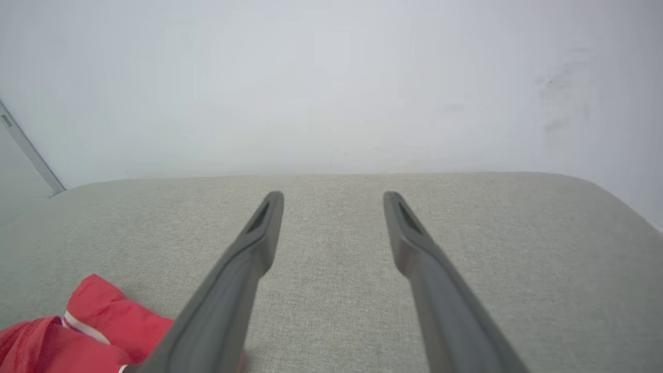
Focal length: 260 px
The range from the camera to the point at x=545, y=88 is 48.8 cm.
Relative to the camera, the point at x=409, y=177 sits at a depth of 44.4 cm.
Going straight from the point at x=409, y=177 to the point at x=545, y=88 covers 33.8 cm.
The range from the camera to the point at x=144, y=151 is 72.1 cm.
